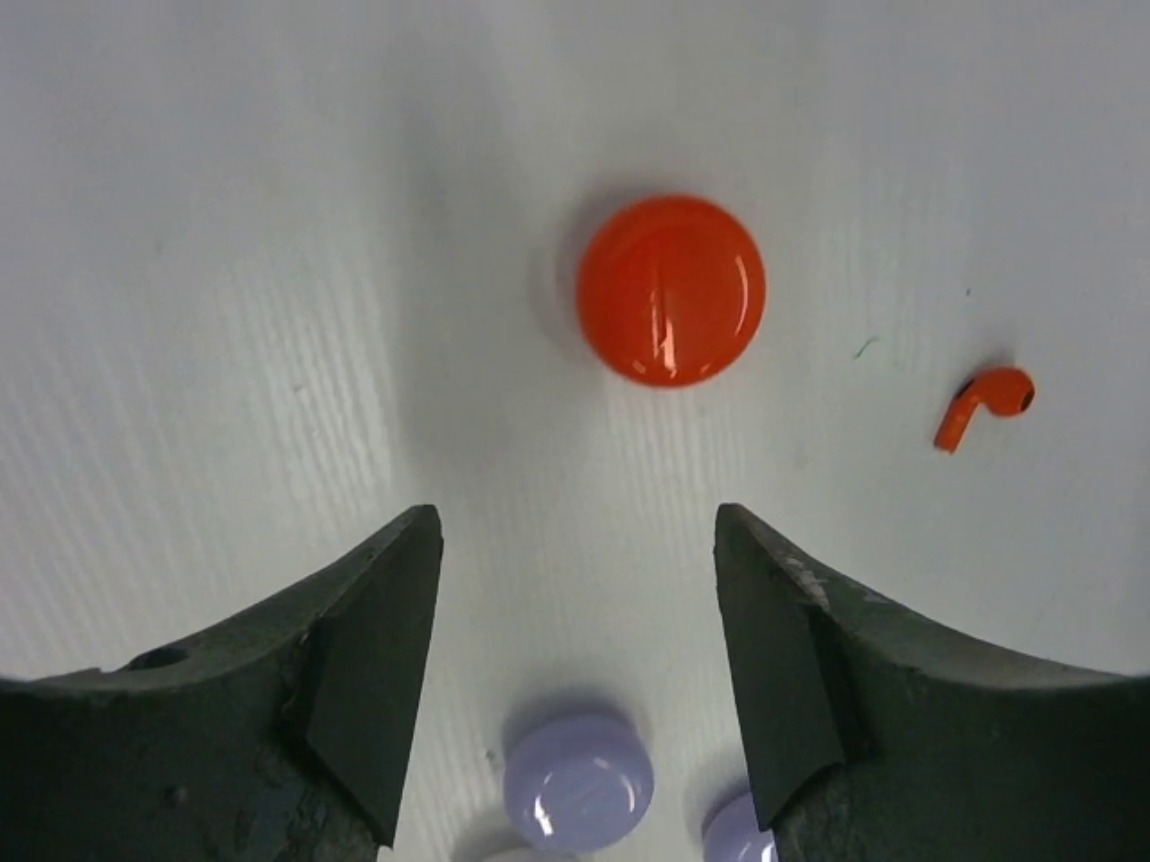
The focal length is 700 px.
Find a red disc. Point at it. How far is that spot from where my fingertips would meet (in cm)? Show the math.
Where the fingertips would meet: at (574, 520), depth ≈ 14.9 cm
Red disc: at (672, 277), depth ≈ 17.3 cm
Ahead = object depth - fingertip depth = 17.3 - 14.9 = 2.4 cm
Right of the fingertips ≈ 2.4 cm
Down from the fingertips ≈ -5.7 cm
Straight-line distance = sqrt(ahead^2 + right^2 + down^2) = sqrt(2.4^2 + 2.4^2 + (-5.7)^2) = 6.6 cm
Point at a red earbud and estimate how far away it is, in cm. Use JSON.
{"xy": [1003, 390], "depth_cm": 20.6}
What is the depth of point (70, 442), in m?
0.180
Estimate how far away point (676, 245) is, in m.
0.170
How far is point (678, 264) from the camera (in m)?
0.172
